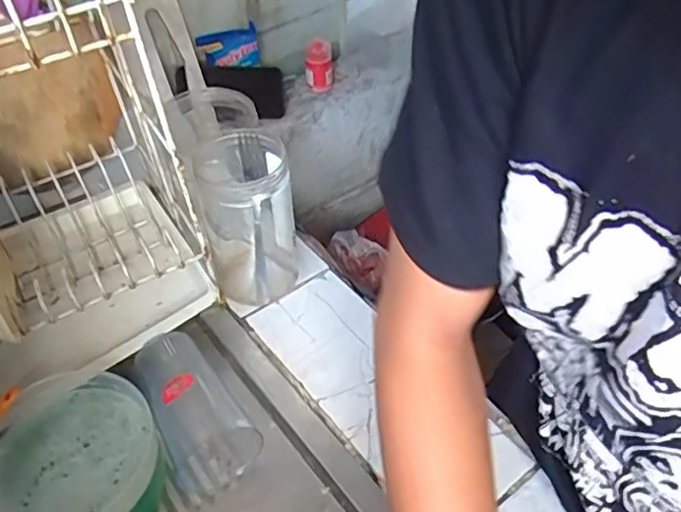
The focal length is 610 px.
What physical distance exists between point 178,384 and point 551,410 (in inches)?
12.07

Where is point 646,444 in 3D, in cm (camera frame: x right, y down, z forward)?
(15.2, 9.4, 30.2)

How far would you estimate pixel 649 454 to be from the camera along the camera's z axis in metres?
0.305

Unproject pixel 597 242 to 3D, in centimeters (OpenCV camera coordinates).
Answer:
(10.9, -0.6, 25.6)

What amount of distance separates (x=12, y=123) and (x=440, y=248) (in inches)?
22.57

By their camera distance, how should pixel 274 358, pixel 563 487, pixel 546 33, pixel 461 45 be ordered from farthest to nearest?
pixel 274 358, pixel 563 487, pixel 461 45, pixel 546 33

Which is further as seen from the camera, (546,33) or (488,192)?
(488,192)

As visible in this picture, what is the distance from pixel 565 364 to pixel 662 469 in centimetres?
7.7

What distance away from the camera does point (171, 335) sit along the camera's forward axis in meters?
0.575

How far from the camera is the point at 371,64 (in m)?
1.004

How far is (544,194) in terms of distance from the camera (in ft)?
0.852

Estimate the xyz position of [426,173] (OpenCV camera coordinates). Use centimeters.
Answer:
(4.3, -4.1, 30.2)

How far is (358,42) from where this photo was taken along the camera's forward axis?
1042 millimetres

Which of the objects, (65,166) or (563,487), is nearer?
(563,487)

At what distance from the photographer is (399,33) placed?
998 millimetres

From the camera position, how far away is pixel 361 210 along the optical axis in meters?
1.150

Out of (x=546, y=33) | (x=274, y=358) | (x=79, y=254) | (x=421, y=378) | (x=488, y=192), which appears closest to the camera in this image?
(x=546, y=33)

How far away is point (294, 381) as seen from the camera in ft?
1.928

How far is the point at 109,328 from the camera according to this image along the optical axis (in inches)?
23.83

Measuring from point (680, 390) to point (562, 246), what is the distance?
0.083 m

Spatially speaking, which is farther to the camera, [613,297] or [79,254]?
[79,254]

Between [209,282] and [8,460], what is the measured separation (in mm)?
227
